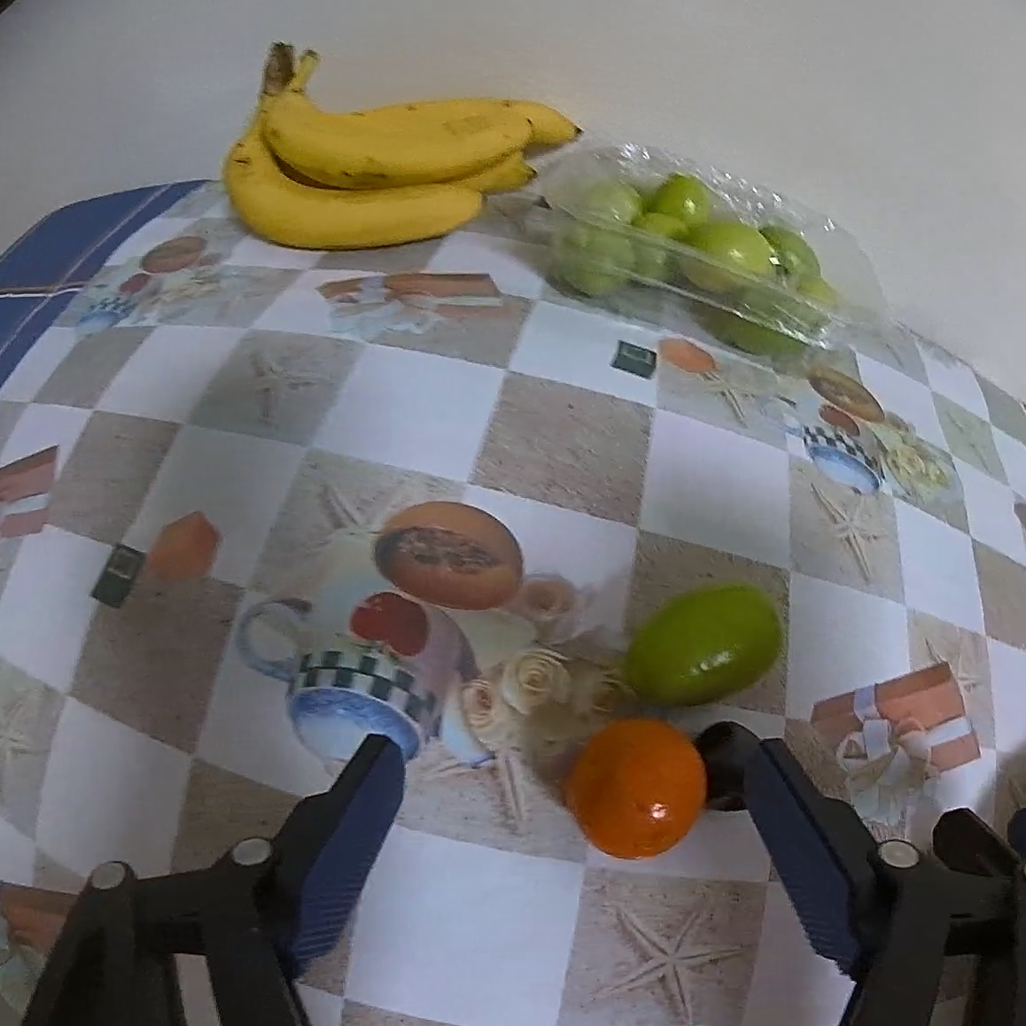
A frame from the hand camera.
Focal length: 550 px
**Panning which way, right or left, would be a mistake if you want the apple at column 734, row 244 centred in the shot?
A: right
B: left**
B

**Would `dist(the apple) < dist(the orange at column 636, row 788)` evaluate to true, with dist measured from the camera?
A: no
B: yes**
A

**Where would you grab the apple, its left or right side, to pull it out toward the nearest side edge of the image?
A: right
B: left**
A

**If this picture were rotated 90 degrees counterclockwise, which of the orange at column 636, row 788 or the apple would be further left?
A: the apple
B: the orange**
A

**If this photo were cut into a left photo and a right photo, which one, left or right, would the green fruit at column 710, row 641 mostly fit into?
A: right
B: left**
A

**Treating the picture as a map oriented with south at the top, which is further south: the apple or the orange at column 636, row 788?
A: the apple
B: the orange**
A

